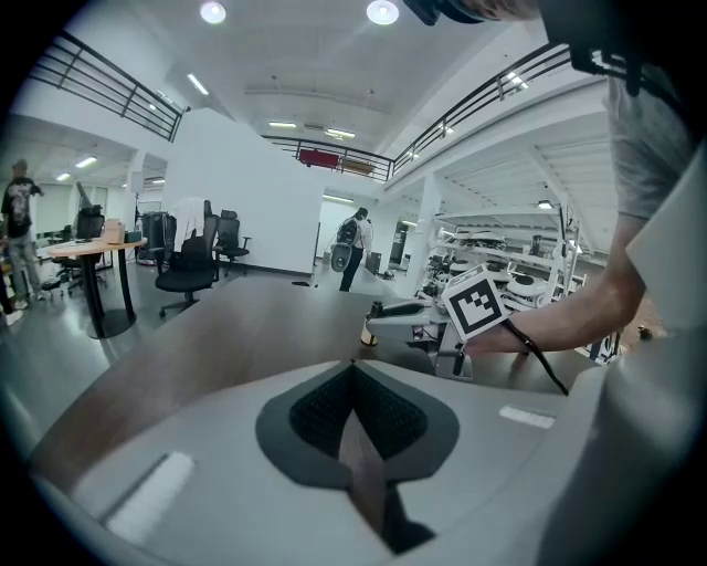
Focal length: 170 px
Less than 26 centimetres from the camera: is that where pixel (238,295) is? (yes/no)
no
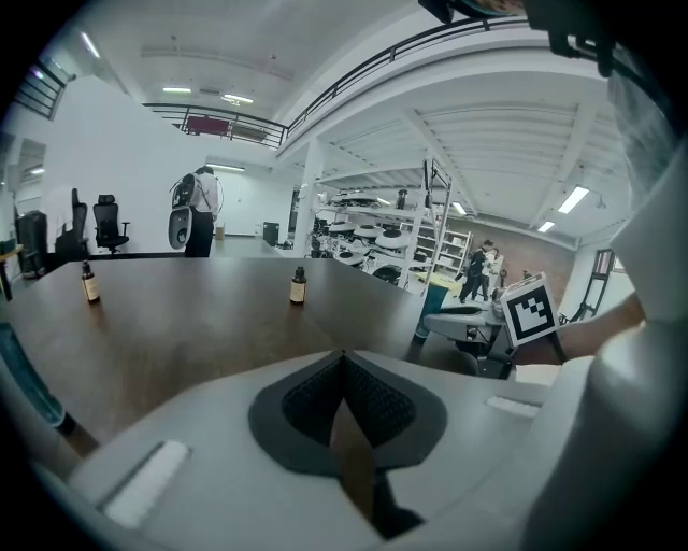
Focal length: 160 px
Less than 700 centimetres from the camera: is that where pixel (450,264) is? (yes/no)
yes
